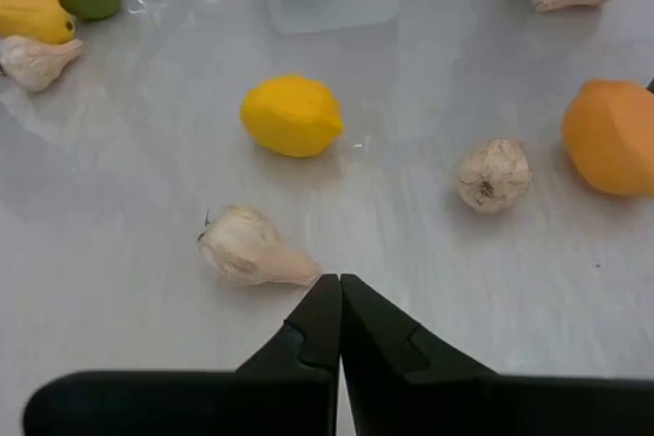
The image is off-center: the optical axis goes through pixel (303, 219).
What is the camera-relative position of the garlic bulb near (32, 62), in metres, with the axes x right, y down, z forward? (-0.213, -0.123, 0.304)
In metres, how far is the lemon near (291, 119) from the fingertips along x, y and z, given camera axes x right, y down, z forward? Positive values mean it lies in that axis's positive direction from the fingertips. (-0.019, -0.080, 0.130)
